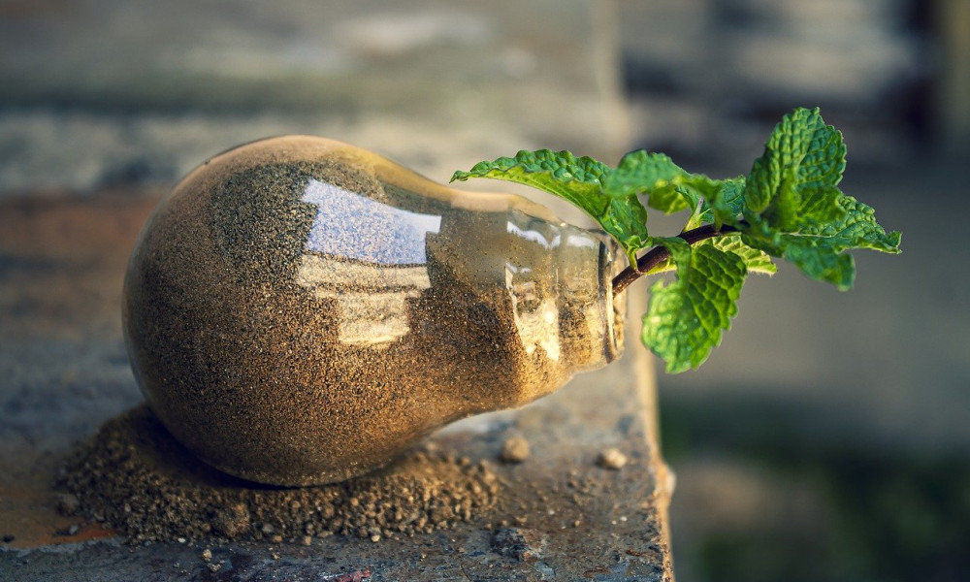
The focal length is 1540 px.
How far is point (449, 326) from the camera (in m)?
0.274
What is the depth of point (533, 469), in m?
0.315
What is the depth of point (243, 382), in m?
0.271
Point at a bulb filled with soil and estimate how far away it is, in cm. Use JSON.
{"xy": [352, 310], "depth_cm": 26.9}
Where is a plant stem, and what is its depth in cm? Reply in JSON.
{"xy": [664, 255], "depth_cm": 27.7}
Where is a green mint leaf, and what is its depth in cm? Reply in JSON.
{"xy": [573, 190], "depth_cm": 27.6}
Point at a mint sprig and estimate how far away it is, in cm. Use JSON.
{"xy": [716, 224], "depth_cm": 26.9}
